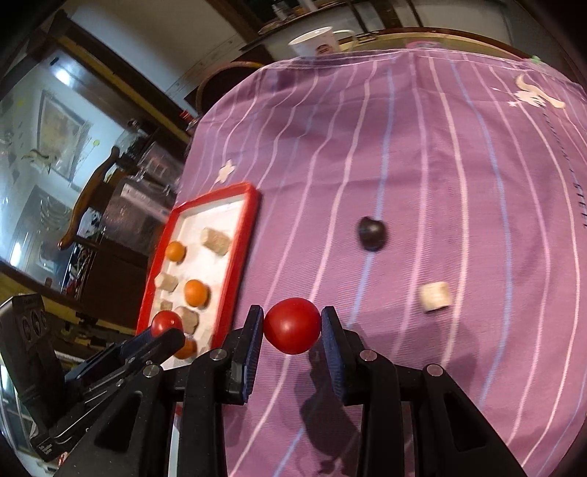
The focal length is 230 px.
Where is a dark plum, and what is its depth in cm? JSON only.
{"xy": [371, 233], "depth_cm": 17.6}
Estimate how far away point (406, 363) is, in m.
0.136
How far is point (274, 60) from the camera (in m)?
1.123
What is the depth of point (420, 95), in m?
0.208
